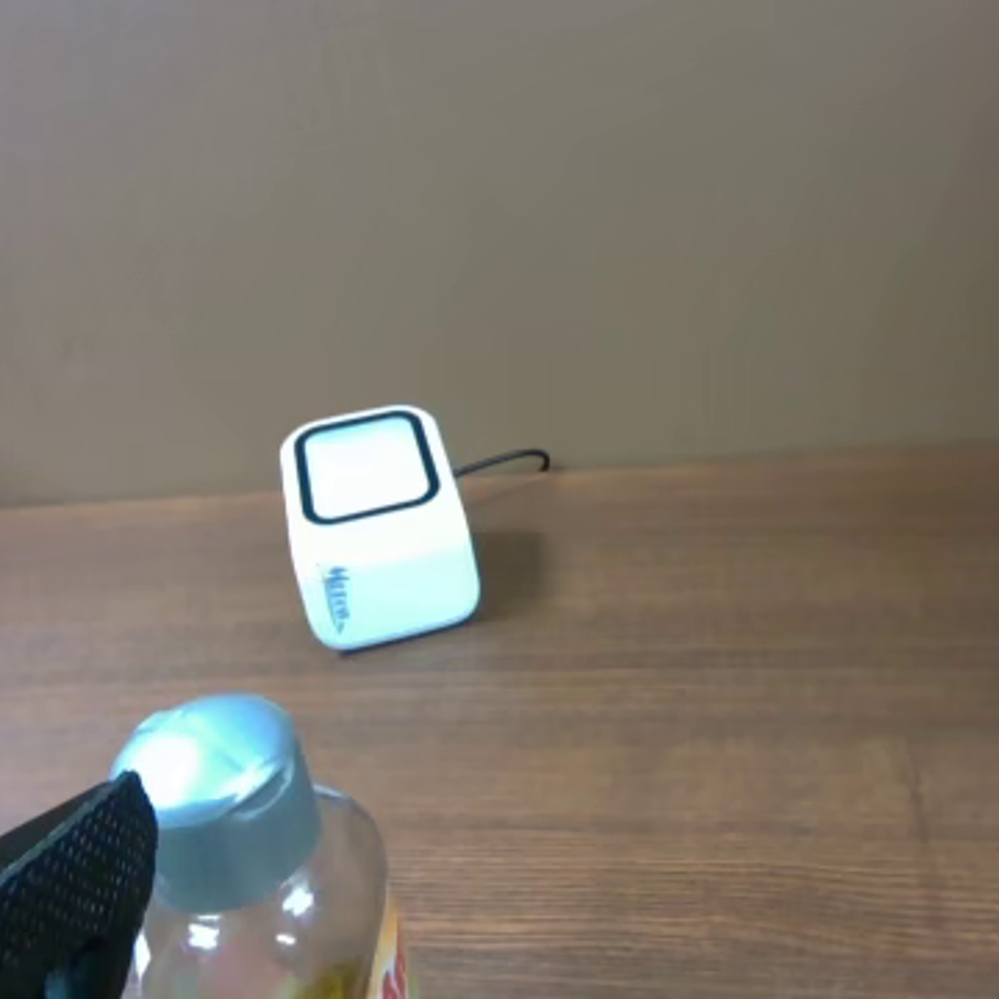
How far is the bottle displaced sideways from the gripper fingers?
Left: 2.1 in
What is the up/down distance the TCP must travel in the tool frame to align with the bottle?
Down: 2.3 in
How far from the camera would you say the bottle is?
6.1 in
